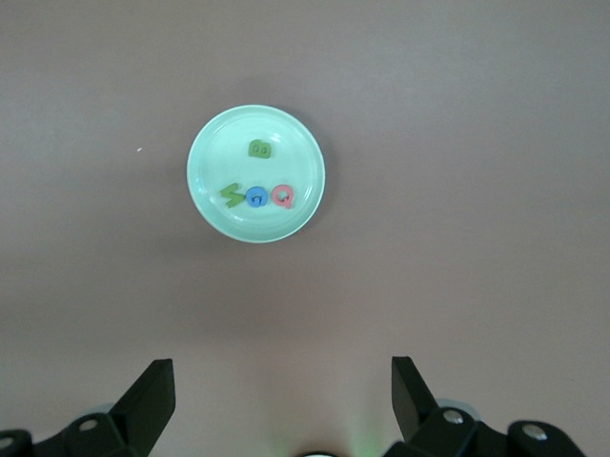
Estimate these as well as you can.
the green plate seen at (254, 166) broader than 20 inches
No
